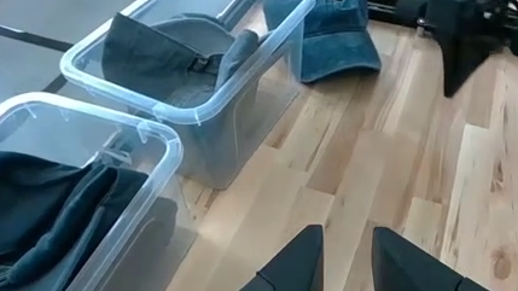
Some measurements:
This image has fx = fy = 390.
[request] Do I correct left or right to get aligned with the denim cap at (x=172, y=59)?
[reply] left
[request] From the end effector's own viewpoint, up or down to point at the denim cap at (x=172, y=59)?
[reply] up
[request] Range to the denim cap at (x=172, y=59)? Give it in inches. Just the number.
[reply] 18.4
